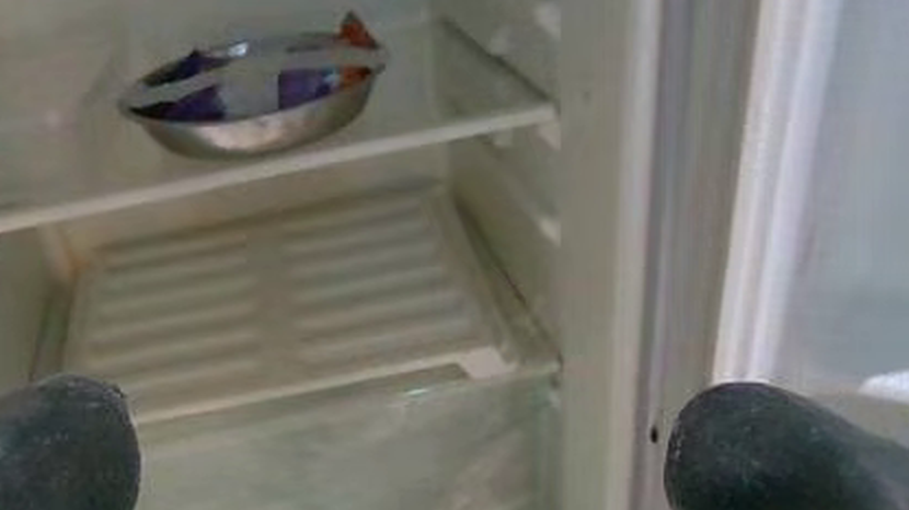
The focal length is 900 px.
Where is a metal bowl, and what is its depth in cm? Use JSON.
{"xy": [252, 86], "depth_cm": 50.8}
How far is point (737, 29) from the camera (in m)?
0.323
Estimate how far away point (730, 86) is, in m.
0.337
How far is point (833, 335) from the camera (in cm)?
34.8
